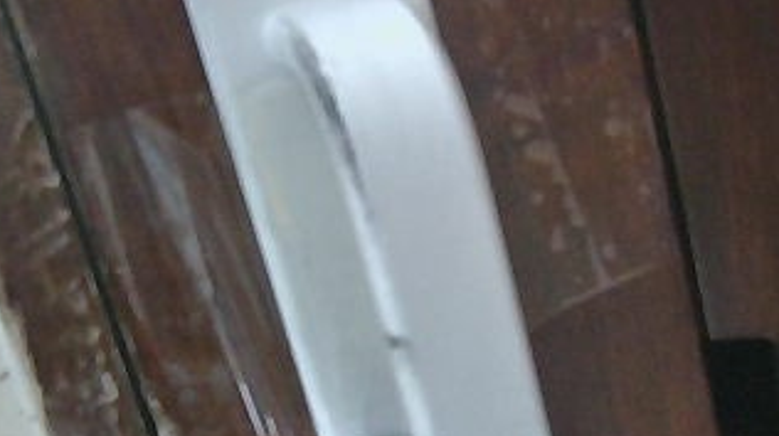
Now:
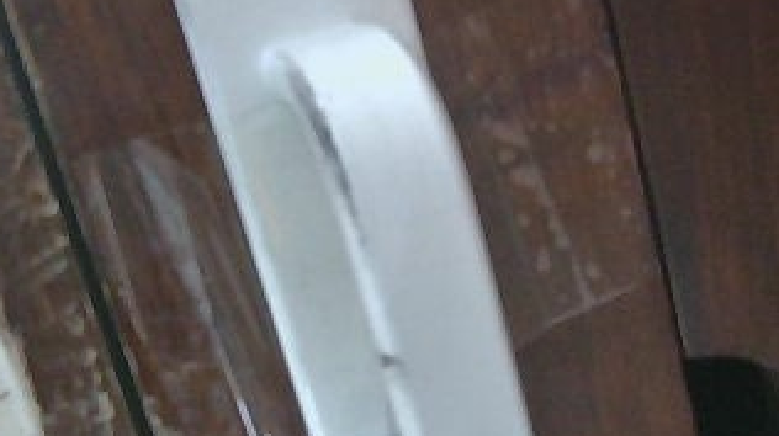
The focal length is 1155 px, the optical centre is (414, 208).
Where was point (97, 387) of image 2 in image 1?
[100, 367]
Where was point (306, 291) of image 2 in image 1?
[315, 269]
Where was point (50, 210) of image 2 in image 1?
[52, 182]
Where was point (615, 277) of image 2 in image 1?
[632, 256]
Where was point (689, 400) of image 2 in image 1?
[710, 383]
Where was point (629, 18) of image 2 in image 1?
out of view
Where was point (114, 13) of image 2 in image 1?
out of view
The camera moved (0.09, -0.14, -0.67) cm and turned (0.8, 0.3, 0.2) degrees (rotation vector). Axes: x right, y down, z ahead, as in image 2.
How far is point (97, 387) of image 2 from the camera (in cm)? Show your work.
In image 1: (100, 367)
Lens distortion: small
Without the rotation = (100, 367) rotated by (-0.8, -0.3, -0.2) degrees = (93, 385)
Disparity in x = 93 - 97 = -4 px, too small to triangulate
Depth ≈ 16.8 cm
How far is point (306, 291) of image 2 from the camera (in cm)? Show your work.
In image 1: (315, 269)
Lens distortion: small
Without the rotation = (315, 269) rotated by (-0.8, -0.3, -0.2) degrees = (309, 286)
Disparity in y = 286 - 291 = -5 px, too small to triangulate
Depth ≈ 16.7 cm
